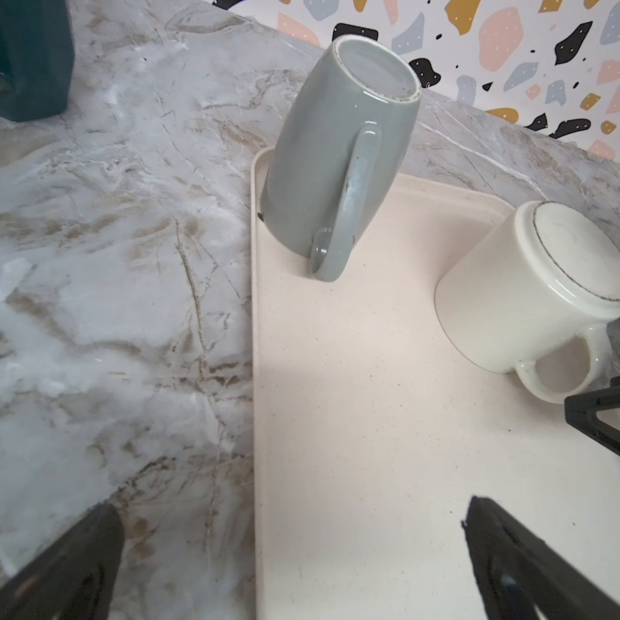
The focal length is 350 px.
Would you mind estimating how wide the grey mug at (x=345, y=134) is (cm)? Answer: 7.0
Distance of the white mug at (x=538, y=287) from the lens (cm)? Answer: 19.5
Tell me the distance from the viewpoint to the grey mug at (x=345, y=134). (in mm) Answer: 178
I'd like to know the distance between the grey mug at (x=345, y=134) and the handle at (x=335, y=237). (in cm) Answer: 4.9
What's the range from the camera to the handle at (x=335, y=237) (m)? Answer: 0.190
